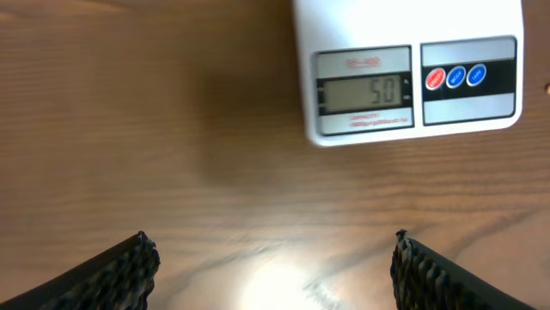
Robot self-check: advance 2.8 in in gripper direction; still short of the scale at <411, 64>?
yep
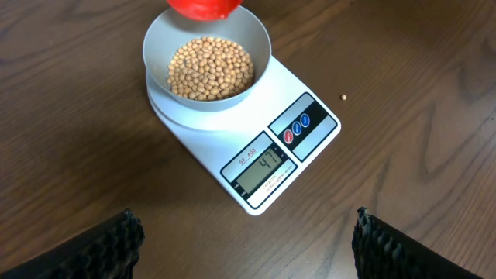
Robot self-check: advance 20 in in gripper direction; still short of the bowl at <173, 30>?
nope
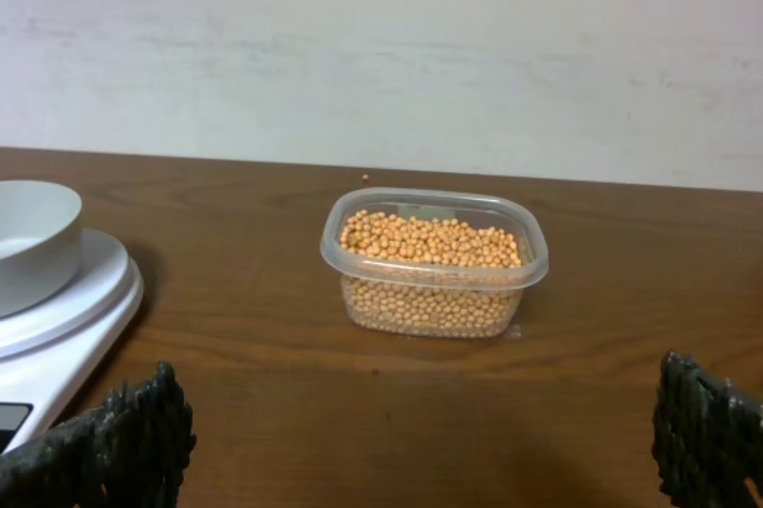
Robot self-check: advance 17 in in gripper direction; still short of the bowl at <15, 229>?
nope
